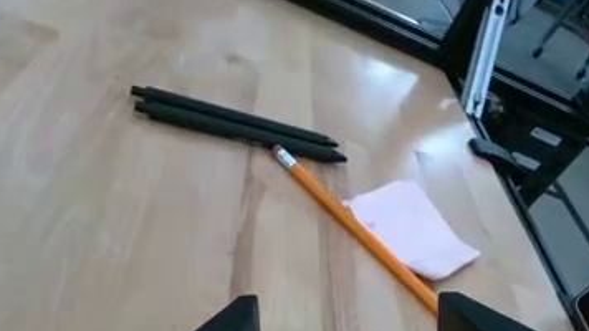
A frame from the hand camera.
How far would I have to move to get from the spot at pixel <210, 172> to the spot at pixel <65, 277> in a straight line (mm)? Leave out the unit. Answer: 113
I need to know which of the spot at pixel <543, 45> and the spot at pixel <214, 282> is farther from the camera. Answer: spot at pixel <543, 45>
Identify whichever of the spot at pixel <210, 172> and the spot at pixel <467, 307> lies farther from the camera. Answer: spot at pixel <210, 172>
